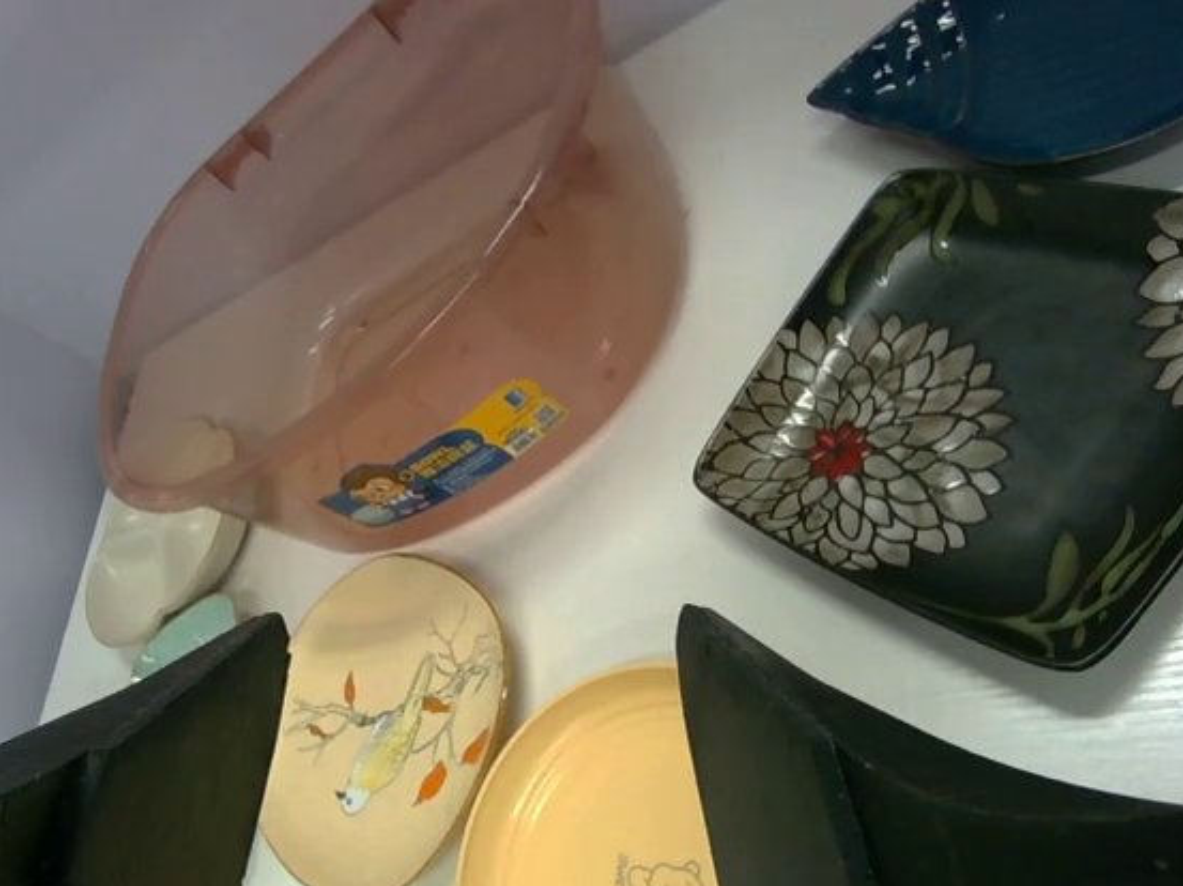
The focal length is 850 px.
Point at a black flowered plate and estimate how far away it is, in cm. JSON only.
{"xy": [961, 426], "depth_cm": 35.4}
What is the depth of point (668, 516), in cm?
43.8
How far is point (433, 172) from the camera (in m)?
0.641
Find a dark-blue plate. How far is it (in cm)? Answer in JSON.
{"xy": [1004, 80], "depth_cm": 37.9}
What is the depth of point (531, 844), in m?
0.401
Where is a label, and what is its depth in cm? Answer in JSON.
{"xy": [381, 493], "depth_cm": 46.8}
